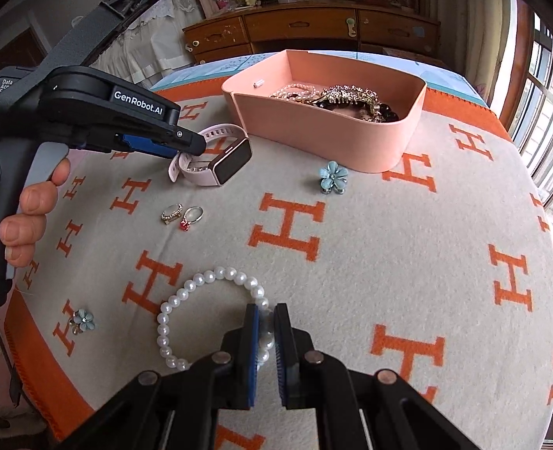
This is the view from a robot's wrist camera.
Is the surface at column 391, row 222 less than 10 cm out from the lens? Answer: no
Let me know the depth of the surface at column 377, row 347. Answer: about 10.6 cm
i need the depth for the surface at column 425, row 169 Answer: about 16.5 cm
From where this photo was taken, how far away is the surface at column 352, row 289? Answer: about 12.7 cm
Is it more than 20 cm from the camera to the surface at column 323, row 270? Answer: no
